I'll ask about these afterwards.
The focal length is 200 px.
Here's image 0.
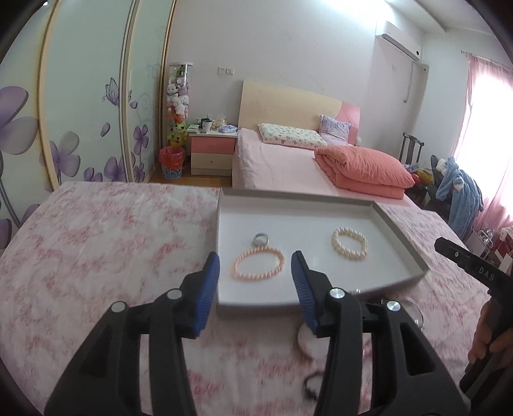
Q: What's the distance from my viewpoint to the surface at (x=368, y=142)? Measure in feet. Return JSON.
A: {"answer_ft": 7.6}
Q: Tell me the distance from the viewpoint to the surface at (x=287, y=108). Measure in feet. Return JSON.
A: {"answer_ft": 6.3}
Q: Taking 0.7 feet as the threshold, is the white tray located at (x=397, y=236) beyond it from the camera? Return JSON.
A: {"answer": true}
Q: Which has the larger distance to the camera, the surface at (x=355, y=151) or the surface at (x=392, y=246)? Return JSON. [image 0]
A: {"answer": "surface at (x=355, y=151)"}
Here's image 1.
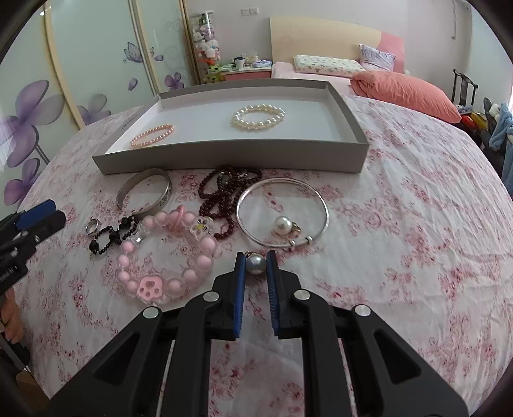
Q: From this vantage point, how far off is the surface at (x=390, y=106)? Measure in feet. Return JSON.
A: {"answer_ft": 0.9}
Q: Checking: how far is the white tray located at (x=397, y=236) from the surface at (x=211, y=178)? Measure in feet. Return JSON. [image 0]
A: {"answer_ft": 6.0}
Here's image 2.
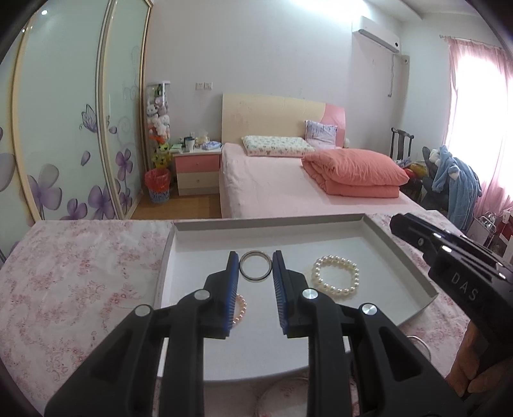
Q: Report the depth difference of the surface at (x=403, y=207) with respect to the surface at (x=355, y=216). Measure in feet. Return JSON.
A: {"answer_ft": 2.5}
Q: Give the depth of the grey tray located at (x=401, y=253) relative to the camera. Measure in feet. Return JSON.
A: {"answer_ft": 0.8}
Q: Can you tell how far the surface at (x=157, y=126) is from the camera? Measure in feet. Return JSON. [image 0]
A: {"answer_ft": 5.9}
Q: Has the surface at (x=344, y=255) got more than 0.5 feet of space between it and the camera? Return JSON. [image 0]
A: {"answer": true}
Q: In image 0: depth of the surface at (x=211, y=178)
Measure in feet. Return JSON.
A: {"answer_ft": 6.4}
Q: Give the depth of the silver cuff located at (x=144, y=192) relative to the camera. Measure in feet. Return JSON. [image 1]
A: {"answer_ft": 0.6}
